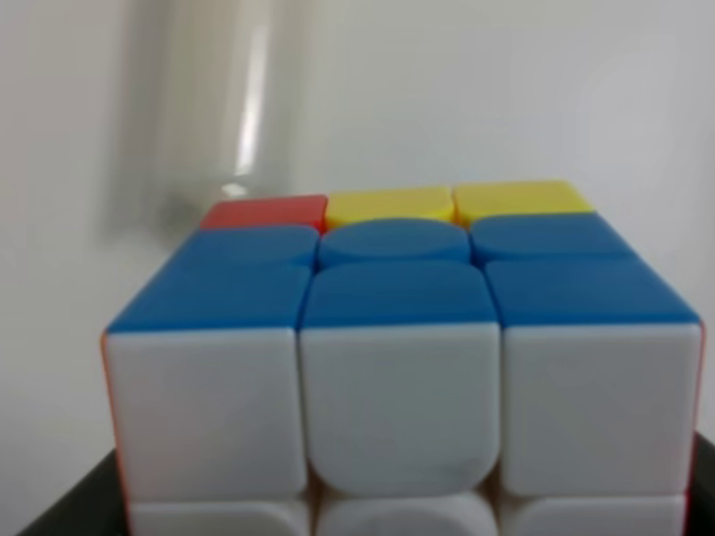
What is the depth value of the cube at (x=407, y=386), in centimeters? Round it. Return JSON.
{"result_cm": 8}

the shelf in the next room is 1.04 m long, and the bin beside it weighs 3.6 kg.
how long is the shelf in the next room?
the shelf is 1.04 m long.

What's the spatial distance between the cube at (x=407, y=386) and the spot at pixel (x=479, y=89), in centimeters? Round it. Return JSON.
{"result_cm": 26}

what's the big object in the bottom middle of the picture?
a 3x3 puzzle cube

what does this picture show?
it shows a close-up of a 3x3 puzzle cube over a pale surface, with a blurry shiny object behind it.

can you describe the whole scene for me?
a puzzle cube fills the lower part of the view, with a blue layer on top, white facing the camera, and a bit of red and yellow along the back. behind it is a plain pale grey surface with a blurry, shiny, see-through-looking object at the upper left. there are dark shapes in the bottom corners.

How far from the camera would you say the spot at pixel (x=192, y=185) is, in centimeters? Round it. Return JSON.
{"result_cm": 30}

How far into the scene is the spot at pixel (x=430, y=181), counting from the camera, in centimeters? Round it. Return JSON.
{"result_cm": 32}

